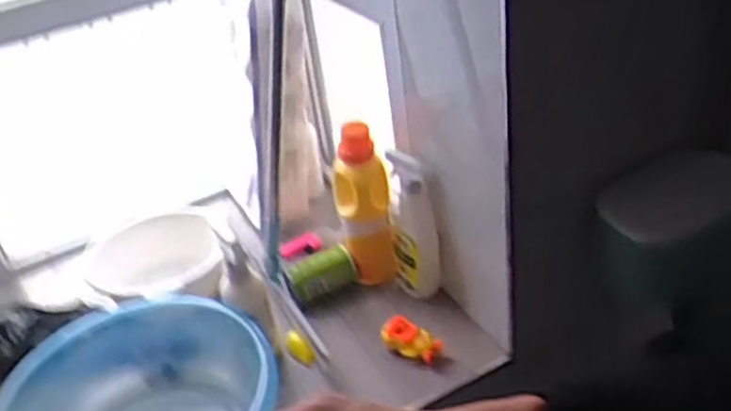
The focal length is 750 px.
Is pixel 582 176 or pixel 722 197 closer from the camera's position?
pixel 722 197

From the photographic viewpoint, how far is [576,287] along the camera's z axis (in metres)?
1.134

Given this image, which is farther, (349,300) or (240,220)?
(240,220)

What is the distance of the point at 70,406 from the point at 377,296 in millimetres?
494

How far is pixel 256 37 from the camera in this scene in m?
1.257

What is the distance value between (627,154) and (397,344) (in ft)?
1.643

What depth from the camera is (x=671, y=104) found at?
46.71 inches

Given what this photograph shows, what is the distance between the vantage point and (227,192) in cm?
159.9

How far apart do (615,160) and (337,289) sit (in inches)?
20.24

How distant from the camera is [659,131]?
1220mm

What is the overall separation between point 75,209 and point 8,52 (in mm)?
357

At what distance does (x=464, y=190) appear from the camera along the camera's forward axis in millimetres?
1166

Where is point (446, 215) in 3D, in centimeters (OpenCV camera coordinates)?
(12.8, 1.6, 118.2)

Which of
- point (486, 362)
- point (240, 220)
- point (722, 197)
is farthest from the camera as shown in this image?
point (240, 220)

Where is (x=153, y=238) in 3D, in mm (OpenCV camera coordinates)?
(-401, 61, 1424)

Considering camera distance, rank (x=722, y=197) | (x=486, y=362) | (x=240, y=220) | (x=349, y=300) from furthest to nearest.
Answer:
(x=240, y=220) > (x=349, y=300) > (x=486, y=362) > (x=722, y=197)

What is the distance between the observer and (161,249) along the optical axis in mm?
1437

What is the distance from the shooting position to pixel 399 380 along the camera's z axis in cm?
111.8

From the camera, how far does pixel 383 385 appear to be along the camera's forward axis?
1.114 meters

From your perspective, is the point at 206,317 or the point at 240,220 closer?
the point at 206,317

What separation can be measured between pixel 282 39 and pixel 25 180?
1.895 feet

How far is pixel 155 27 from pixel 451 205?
649 millimetres

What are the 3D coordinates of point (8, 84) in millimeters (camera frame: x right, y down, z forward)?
(-625, -212, 1318)
